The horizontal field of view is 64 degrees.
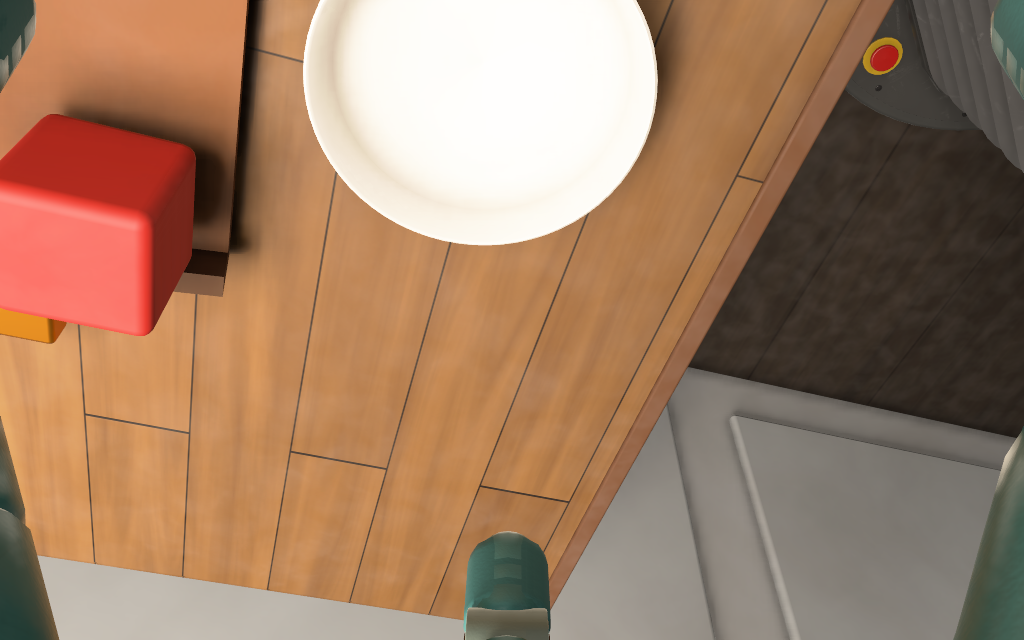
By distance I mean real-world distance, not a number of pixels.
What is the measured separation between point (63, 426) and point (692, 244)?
507 millimetres

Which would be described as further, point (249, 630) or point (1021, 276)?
point (1021, 276)

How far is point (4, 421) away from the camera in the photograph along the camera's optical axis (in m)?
0.65

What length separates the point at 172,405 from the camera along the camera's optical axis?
2.103 ft

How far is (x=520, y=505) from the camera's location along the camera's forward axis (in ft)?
2.36

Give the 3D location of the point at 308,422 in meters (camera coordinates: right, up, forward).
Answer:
(-0.161, -0.081, 0.653)

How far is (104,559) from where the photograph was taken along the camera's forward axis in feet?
2.53

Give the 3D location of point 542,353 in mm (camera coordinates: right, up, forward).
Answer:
(22, -25, 606)

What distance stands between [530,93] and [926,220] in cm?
124.5

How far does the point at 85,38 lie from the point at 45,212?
0.10 metres

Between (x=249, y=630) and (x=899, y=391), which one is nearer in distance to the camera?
(x=249, y=630)

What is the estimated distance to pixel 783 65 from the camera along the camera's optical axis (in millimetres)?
468

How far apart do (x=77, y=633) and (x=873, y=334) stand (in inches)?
56.78

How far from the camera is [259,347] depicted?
603 mm

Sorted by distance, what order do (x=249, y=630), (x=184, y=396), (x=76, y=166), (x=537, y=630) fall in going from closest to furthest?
(x=537, y=630)
(x=76, y=166)
(x=184, y=396)
(x=249, y=630)

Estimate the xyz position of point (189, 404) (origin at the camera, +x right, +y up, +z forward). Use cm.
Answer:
(-25.0, -6.6, 64.0)

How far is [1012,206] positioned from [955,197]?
108mm

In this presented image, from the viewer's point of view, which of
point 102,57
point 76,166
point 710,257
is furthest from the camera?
point 710,257

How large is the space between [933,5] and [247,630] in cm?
107.8

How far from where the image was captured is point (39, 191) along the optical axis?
0.38 meters

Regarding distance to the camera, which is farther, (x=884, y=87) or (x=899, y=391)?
(x=899, y=391)

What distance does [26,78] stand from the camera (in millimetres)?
435

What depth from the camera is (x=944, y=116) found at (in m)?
1.08
